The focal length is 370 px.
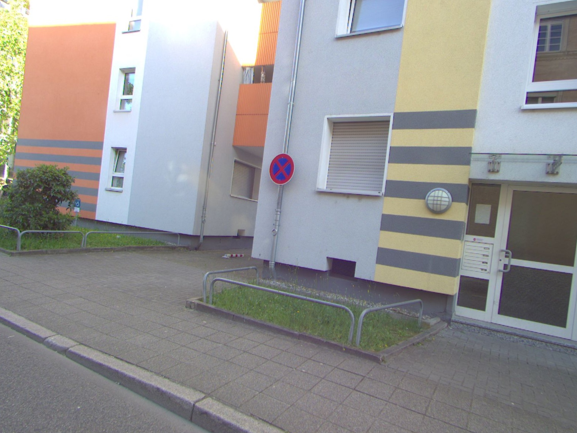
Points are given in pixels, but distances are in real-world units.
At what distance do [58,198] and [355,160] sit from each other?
7225mm

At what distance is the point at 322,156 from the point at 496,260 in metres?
3.35

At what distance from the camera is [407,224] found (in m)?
6.11

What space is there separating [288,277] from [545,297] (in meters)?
4.23

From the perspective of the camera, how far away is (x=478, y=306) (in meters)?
5.89

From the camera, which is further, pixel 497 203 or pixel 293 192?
pixel 293 192

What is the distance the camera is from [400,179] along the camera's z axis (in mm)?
6230

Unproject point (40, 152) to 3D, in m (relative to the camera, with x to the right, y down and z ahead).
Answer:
(-10.25, -2.53, 15.25)

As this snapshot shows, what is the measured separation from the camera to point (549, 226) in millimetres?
7221

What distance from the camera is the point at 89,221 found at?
14102mm

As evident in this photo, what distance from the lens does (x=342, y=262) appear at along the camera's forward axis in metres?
6.96

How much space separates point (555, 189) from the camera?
554cm

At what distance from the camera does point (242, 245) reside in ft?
49.0

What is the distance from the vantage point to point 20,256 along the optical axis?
310 inches

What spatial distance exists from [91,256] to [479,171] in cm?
846

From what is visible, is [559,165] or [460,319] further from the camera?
[460,319]

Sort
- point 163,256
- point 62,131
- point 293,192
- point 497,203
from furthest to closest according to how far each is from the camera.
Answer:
point 62,131
point 163,256
point 293,192
point 497,203

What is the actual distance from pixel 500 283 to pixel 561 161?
1914mm

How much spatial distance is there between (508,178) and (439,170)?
37.7 inches

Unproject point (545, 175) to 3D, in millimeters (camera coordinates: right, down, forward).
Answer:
(3648, -557, 5297)

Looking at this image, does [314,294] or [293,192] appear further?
[293,192]

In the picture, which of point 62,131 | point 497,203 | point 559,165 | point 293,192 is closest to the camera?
point 559,165

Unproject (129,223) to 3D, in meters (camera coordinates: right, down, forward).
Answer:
(-5.63, 0.23, 13.02)
